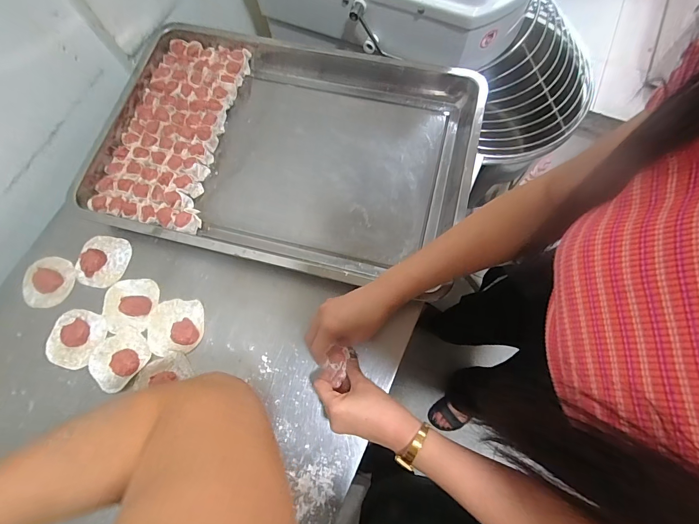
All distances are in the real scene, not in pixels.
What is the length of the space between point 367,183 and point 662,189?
409 millimetres

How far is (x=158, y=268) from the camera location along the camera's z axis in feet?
1.781

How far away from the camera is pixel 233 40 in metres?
0.611

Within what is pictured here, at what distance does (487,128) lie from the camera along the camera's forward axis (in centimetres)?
71.7

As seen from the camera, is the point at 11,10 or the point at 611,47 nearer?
the point at 11,10

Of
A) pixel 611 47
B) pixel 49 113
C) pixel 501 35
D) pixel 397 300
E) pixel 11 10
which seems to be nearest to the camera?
pixel 397 300

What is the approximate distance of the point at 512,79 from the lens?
674 millimetres

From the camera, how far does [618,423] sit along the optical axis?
0.198m

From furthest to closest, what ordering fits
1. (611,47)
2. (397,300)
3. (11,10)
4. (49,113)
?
(611,47), (49,113), (11,10), (397,300)

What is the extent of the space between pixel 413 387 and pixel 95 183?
3.562ft

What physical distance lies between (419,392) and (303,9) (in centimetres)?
115.2

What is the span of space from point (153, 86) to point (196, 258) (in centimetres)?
31.8

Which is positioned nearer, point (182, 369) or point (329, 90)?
point (182, 369)

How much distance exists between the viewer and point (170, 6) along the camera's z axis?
620 mm

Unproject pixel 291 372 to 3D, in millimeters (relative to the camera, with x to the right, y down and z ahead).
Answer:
(-81, 153, 484)

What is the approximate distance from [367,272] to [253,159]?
277mm

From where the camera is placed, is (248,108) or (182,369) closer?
(182,369)

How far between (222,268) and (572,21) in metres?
1.839

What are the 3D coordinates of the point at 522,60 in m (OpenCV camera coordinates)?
(0.334, -0.390, 0.666)

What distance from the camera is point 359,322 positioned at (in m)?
0.407

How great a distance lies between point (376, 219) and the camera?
0.546 metres

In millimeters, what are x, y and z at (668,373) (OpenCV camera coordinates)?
(166, 58, 183)

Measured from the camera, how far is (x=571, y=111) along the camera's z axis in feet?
2.447
